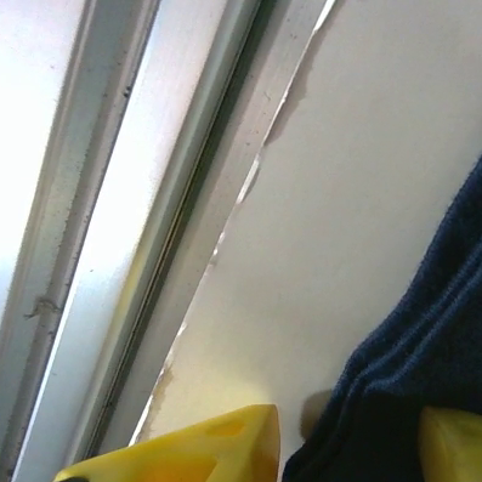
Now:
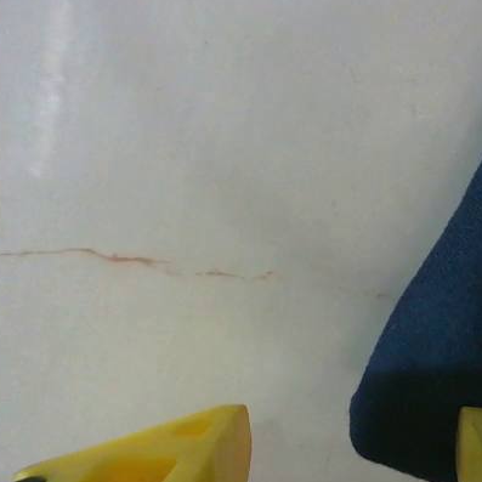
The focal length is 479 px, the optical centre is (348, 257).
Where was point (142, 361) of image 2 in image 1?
out of view
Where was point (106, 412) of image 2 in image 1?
out of view
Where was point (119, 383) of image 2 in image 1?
out of view
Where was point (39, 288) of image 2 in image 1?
out of view
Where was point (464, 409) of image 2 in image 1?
on the gripper
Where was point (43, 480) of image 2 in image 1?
on the gripper
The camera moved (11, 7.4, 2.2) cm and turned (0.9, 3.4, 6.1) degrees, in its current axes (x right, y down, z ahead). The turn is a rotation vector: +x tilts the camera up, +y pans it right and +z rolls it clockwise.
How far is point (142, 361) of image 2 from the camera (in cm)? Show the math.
Same point in image 1: out of view, so can't triangulate
Depth by eye ≈ 10.5 cm
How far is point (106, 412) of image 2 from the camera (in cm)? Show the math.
Same point in image 1: out of view, so can't triangulate
Depth by eye ≈ 10.9 cm
